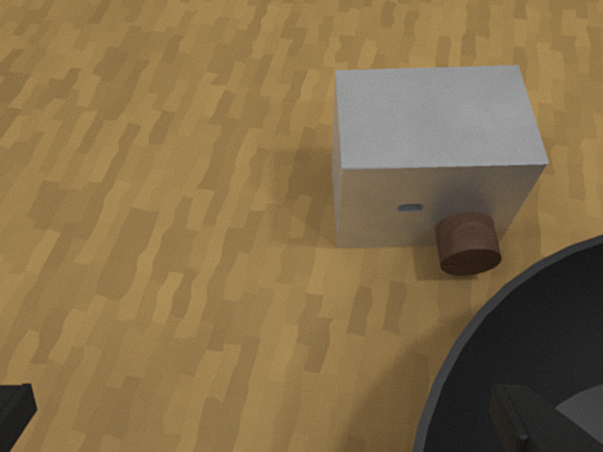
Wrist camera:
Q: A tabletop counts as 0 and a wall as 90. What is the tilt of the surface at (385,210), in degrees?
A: 90
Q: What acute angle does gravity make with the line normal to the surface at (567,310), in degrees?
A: 54
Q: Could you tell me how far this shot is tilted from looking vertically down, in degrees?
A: 31
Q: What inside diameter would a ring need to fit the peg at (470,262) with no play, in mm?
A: 29
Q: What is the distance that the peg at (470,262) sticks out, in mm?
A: 20
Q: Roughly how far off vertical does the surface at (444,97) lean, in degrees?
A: 90
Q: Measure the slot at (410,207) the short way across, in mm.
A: 7
